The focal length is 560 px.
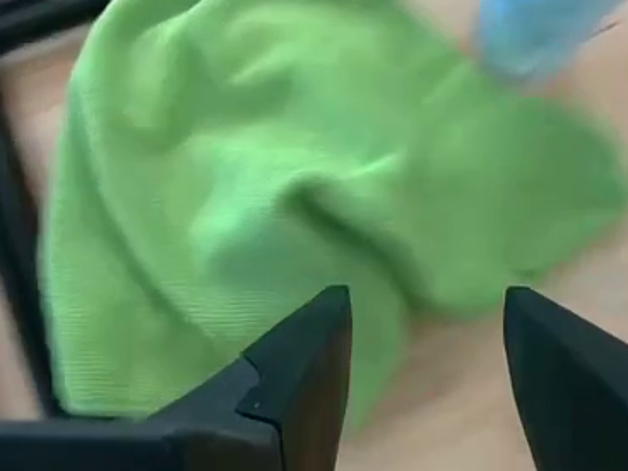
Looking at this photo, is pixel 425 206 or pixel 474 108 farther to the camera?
pixel 474 108

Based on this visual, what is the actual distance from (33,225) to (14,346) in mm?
58

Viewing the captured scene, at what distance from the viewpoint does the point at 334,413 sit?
0.287 feet

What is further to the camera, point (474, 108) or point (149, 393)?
point (474, 108)

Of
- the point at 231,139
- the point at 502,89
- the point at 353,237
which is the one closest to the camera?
the point at 353,237

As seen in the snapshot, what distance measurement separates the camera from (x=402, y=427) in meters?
0.271

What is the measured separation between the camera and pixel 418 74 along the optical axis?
0.289 meters

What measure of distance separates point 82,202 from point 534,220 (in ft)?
0.697

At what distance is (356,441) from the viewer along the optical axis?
0.891 feet

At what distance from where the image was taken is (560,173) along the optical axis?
26.7 cm

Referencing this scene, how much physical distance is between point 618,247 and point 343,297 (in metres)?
0.236

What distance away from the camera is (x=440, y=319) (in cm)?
27.7

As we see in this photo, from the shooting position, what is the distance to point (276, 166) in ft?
0.766

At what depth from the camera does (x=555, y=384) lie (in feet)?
0.258

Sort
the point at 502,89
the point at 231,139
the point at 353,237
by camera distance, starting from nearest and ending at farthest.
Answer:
the point at 353,237, the point at 231,139, the point at 502,89

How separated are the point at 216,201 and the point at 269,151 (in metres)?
0.032

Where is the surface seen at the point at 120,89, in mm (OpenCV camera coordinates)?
(-87, -67, 264)

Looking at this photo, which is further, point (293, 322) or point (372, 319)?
point (372, 319)

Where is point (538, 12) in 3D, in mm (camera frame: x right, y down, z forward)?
(97, -97, 227)

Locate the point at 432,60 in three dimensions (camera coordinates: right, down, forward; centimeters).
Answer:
(6.4, -9.5, 29.3)

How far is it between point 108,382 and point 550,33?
0.248 m

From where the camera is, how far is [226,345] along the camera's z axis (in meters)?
0.246

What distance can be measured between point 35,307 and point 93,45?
124mm
